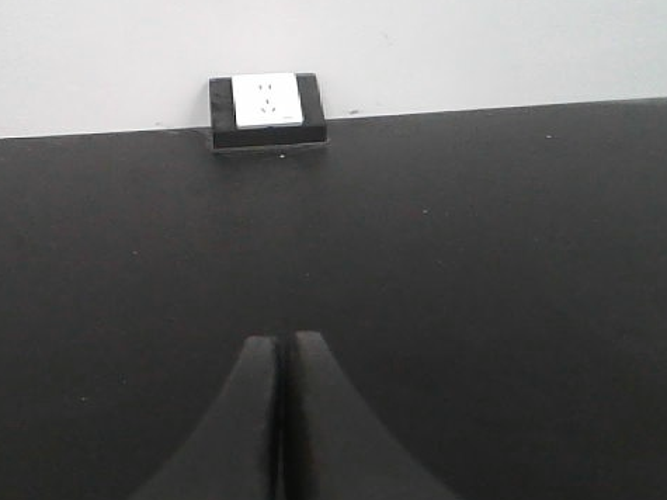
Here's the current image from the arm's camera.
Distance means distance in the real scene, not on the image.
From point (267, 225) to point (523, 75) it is 50.3 cm.
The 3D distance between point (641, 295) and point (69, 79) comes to 69.9 cm.
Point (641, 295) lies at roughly 58.2 cm from the camera.
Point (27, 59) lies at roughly 84.4 cm from the camera.
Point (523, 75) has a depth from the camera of 98.9 cm.
